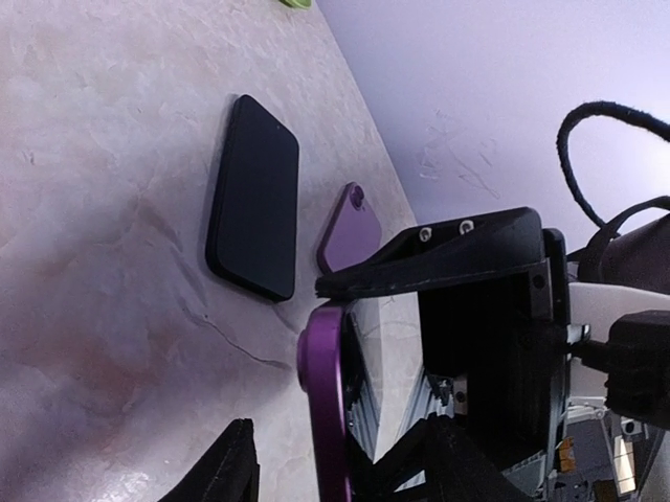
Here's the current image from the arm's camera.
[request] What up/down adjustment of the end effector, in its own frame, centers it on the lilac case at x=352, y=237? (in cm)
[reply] The gripper should go 5.7 cm down.
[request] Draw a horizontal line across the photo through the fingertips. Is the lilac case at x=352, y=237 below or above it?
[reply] The lilac case at x=352, y=237 appears above the fingertips in the photo.
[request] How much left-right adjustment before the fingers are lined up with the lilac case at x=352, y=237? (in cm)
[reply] Should be 1.5 cm to the right.
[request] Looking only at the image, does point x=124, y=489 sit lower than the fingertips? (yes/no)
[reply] Yes.
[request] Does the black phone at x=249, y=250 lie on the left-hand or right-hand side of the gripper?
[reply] Confirmed: left.
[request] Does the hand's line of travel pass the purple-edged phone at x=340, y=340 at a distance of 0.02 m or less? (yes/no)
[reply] no
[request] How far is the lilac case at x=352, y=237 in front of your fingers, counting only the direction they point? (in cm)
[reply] Estimated 26.1 cm.
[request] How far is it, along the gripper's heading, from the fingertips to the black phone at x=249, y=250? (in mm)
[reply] 133 mm or so.
